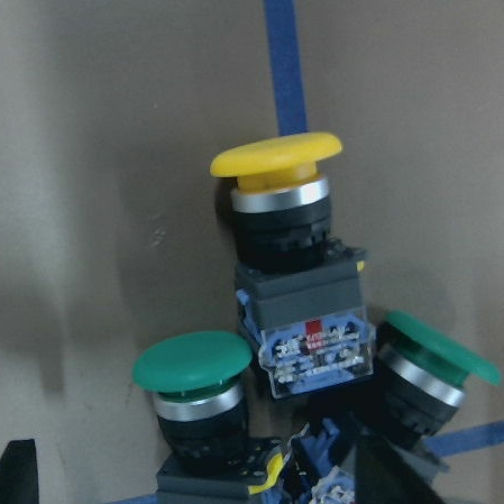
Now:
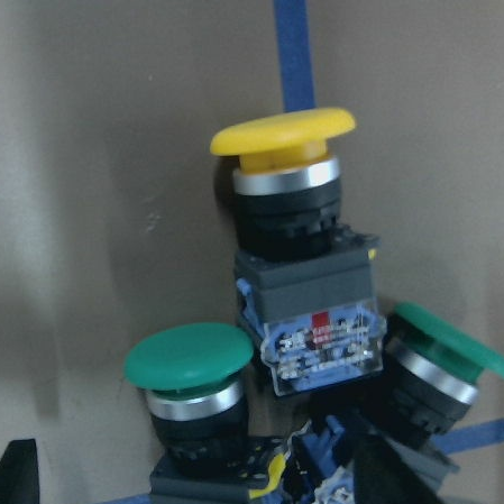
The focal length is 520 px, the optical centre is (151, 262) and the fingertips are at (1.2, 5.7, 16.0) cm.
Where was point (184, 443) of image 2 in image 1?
[188, 443]
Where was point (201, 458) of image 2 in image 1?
[204, 456]
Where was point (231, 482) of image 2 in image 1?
[232, 479]
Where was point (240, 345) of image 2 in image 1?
[240, 350]
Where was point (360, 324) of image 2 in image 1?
[351, 332]
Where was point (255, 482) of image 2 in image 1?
[254, 479]
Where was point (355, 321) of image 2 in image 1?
[346, 328]
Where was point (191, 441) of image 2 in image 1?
[194, 441]
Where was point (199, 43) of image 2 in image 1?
[199, 73]
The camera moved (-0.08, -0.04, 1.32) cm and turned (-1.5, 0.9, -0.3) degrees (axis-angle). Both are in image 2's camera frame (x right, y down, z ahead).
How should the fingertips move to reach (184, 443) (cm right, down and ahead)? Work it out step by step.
Same point in image 1: (188, 443)
Lens distortion: small
With the camera's turn undone = (188, 443) rotated by (1.5, -0.9, 0.3) degrees = (179, 428)
Shift in y = 428 - 443 = -15 px
Pixels from centre = 428 - 262 = 166 px
Depth = (focal length * move down - pixels from centre * move ahead) / shift = (520 * (-0.04) - 166 * 1.32) / (-15) = (-20.8 - 219.12) / (-15) = -239.92 / (-15) = 16.0 cm
Right of the camera = (x - centre x) * depth / focal length = (184 - 151) * 16.0 / 520 = 1.0 cm
Down from the camera = (y - centre y) * depth / focal length = (443 - 262) * 16.0 / 520 = 5.6 cm
From the fingertips = (right, down, depth) - fingertips = (1.0, 5.6, 16.0) - (1.2, 5.7, 16.0) = (-0.2, -0.1, 0.0) cm
Between the fingers? yes
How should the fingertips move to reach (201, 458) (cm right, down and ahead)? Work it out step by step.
Same point in image 1: (204, 456)
Lens distortion: small
With the camera's turn undone = (204, 456) rotated by (1.5, -0.9, 0.3) degrees = (194, 441)
Shift in y = 441 - 458 = -17 px
Pixels from centre = 441 - 262 = 179 px
Depth = (focal length * move down - pixels from centre * move ahead) / shift = (520 * (-0.04) - 179 * 1.32) / (-17) = (-20.8 - 236.28) / (-17) = -257.08 / (-17) = 15.1 cm
Right of the camera = (x - centre x) * depth / focal length = (201 - 151) * 15.1 / 520 = 1.5 cm
Down from the camera = (y - centre y) * depth / focal length = (458 - 262) * 15.1 / 520 = 5.7 cm
From the fingertips = (right, down, depth) - fingertips = (1.5, 5.7, 15.1) - (1.2, 5.7, 16.0) = (0.3, 0.0, -0.9) cm
Between the fingers? yes
